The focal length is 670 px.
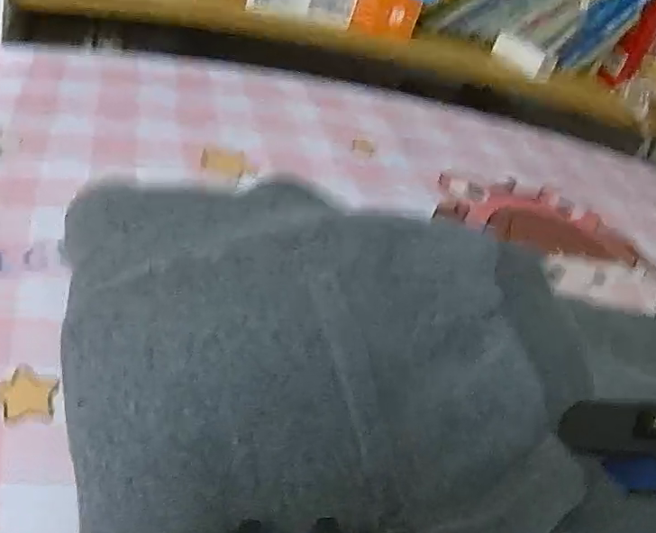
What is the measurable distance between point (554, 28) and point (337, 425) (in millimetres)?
595

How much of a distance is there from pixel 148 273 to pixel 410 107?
0.387 m

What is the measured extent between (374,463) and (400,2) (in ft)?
1.511

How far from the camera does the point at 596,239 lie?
0.464 metres

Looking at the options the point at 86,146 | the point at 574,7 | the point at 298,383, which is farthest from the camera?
the point at 574,7

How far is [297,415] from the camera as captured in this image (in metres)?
0.177

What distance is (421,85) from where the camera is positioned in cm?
62.8

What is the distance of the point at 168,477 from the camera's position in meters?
0.154

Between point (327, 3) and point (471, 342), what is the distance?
391 millimetres

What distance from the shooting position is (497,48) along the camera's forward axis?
0.606 metres

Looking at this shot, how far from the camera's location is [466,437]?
7.79 inches

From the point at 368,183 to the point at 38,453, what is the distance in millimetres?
271

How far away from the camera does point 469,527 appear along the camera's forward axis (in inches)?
6.75

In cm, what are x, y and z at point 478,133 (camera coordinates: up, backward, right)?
(11.3, -54.6, 12.5)

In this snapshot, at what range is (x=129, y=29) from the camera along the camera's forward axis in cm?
54.4

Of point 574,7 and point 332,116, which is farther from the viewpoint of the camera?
point 574,7

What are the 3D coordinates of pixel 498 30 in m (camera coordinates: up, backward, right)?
(0.237, -0.626, 0.168)

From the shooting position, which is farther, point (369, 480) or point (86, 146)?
point (86, 146)

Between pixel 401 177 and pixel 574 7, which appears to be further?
pixel 574 7

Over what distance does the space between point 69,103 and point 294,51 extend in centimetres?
22.8

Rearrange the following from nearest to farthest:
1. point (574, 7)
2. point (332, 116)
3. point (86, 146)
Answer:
point (86, 146) < point (332, 116) < point (574, 7)

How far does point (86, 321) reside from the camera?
193 millimetres

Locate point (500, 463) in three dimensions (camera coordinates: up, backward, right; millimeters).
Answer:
(-59, -197, 54)
